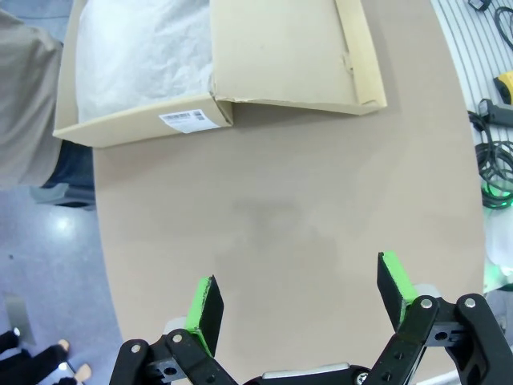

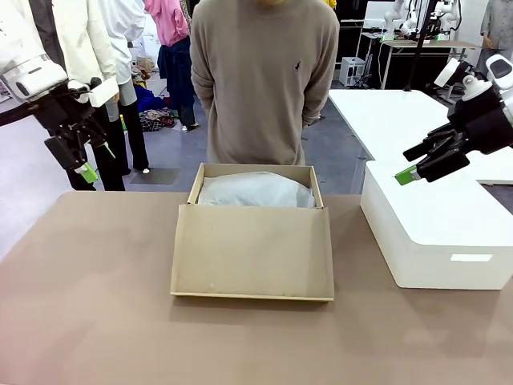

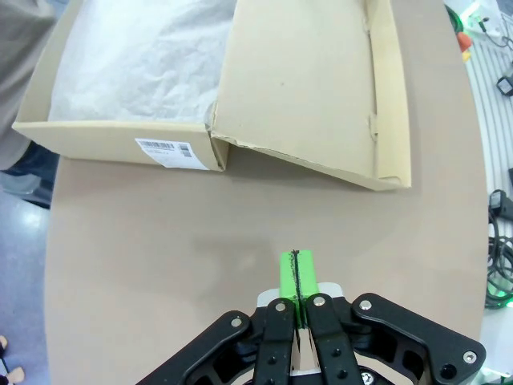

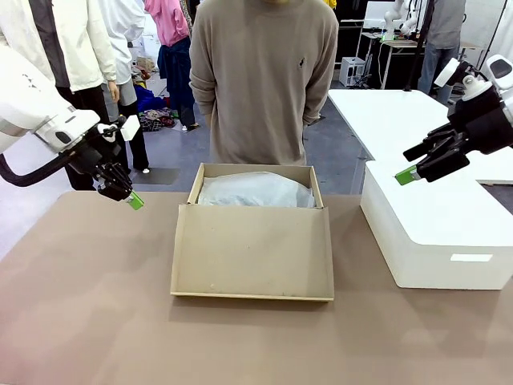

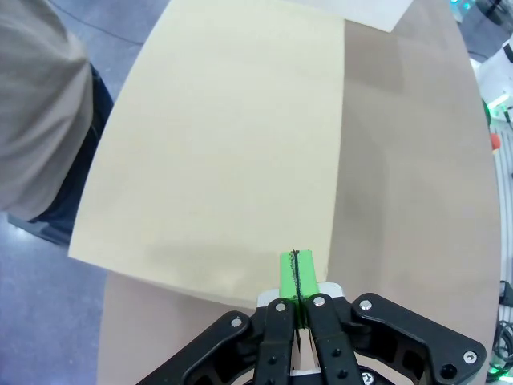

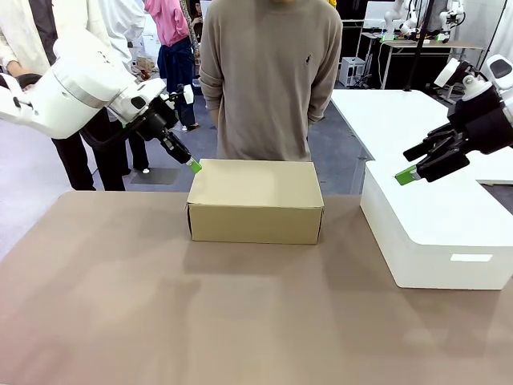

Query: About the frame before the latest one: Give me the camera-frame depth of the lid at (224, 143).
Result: 23.5 cm.
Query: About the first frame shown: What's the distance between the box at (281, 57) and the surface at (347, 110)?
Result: 10.8 cm.
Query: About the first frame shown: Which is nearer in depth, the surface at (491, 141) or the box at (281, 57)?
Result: The box at (281, 57).
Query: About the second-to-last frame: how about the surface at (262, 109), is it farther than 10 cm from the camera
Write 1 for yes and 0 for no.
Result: 1
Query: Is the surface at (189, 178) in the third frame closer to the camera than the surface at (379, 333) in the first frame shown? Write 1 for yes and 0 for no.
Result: 1
